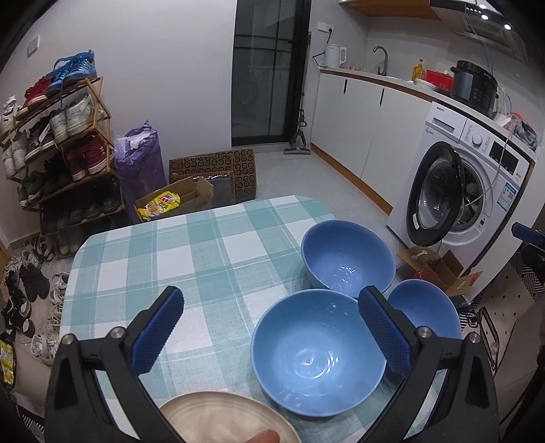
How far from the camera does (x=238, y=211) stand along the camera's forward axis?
0.52 meters

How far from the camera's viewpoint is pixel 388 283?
0.925ft

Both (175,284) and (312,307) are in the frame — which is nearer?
(312,307)

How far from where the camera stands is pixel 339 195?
4.792ft

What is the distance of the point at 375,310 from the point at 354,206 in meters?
1.41

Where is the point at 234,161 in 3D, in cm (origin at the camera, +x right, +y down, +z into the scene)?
(-21.2, -37.9, 116.2)

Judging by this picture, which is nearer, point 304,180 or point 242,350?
point 242,350

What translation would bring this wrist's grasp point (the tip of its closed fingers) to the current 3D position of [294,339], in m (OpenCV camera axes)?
(0.035, 0.133, 0.147)

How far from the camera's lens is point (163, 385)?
8.32 inches

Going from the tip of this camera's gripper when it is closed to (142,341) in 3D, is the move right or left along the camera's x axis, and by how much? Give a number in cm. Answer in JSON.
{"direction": "left", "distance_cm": 5.0}

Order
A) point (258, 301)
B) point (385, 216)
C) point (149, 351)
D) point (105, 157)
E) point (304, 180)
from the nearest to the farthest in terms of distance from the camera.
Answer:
point (149, 351) < point (258, 301) < point (105, 157) < point (385, 216) < point (304, 180)

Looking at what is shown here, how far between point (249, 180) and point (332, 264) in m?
0.94

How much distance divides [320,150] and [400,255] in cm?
137.2

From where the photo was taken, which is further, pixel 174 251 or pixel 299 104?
pixel 299 104

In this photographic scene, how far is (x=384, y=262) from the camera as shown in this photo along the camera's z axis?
1.098ft

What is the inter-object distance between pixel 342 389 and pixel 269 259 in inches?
10.99

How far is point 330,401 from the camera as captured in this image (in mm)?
185

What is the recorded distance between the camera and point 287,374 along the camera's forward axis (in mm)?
242

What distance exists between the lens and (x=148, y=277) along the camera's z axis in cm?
35.4

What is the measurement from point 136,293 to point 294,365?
308mm

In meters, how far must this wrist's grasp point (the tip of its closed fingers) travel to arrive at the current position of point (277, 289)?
0.25

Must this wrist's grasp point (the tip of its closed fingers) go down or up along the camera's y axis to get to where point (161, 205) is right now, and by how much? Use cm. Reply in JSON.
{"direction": "up", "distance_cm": 11.9}

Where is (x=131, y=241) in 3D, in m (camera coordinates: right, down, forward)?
(-0.331, 0.036, 0.415)

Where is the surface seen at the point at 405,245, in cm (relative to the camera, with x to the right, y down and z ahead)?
(82.5, 11.4, 108.9)

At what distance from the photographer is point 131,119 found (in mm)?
782

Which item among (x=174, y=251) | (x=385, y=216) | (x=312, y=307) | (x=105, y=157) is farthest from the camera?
(x=385, y=216)

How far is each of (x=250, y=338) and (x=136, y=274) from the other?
261 mm
